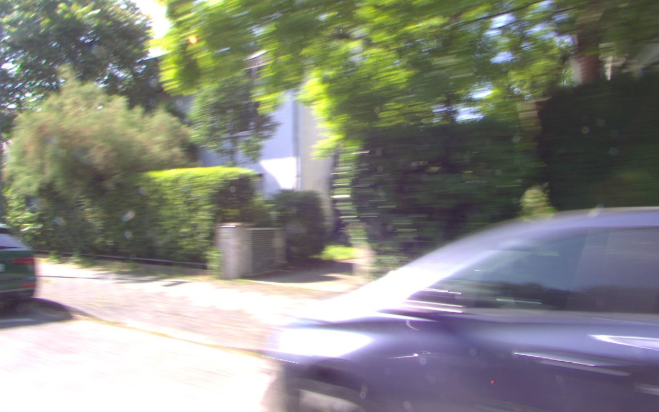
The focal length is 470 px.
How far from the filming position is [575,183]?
6.21m

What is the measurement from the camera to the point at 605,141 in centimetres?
591

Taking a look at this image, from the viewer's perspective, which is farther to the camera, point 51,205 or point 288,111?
point 288,111

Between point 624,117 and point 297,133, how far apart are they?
503 inches

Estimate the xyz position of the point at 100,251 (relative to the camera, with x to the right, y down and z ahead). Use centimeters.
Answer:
(-641, 124, 1321)

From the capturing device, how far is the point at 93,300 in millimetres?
7768

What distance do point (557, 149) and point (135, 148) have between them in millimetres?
10252

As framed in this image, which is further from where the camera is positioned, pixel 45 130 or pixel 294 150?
pixel 294 150

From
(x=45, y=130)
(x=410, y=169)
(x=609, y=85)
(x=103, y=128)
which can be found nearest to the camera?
(x=609, y=85)

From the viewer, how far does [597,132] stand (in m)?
6.00

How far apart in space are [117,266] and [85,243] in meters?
2.15

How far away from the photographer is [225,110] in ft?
40.6

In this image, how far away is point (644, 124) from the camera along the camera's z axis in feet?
18.8

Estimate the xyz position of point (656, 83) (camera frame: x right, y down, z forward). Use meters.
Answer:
(4.10, -1.48, 5.74)

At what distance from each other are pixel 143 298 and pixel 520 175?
6.43 metres

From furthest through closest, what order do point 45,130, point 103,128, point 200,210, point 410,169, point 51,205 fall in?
point 51,205, point 103,128, point 45,130, point 200,210, point 410,169

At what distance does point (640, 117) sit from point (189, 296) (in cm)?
732

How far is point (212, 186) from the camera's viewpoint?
10194mm

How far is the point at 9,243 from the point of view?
23.9 ft

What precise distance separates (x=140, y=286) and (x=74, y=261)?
16.6 feet

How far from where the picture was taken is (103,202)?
12447 millimetres

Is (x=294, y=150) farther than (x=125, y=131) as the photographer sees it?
Yes

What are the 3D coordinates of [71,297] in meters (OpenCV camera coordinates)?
(-4.50, 1.53, 8.23)
